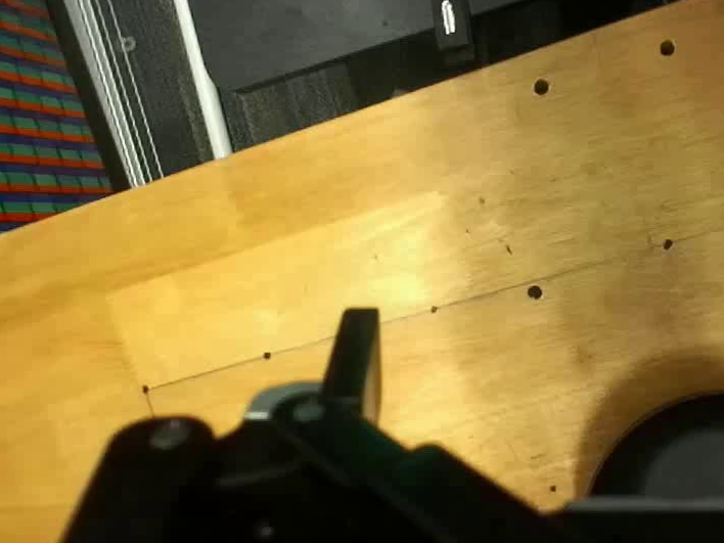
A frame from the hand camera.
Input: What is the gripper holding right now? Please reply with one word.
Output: Nothing
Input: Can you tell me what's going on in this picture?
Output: A black robot gripper hovers over a wooden surface dotted with small dark holes, with a round black object at the lower right and a colorful striped pattern at the upper left.
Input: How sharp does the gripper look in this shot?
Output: Blurry and out of focus
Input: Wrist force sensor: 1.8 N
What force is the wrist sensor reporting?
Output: 1.8 N
Input: Between the spot at pixel <171, 406> and the point at <715, 456>, which is at greater depth?
Output: The spot at pixel <171, 406>.
